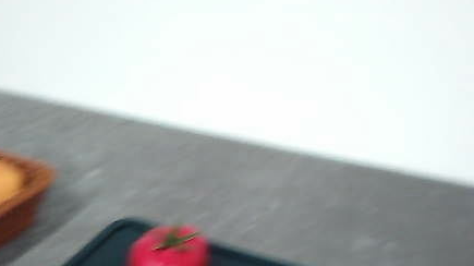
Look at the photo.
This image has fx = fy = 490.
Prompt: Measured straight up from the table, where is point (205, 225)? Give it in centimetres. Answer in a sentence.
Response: Relative to the table, the height of point (205, 225) is 0.0 cm.

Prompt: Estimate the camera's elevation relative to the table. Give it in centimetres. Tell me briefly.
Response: The lens's height over the table is 35.5 cm.

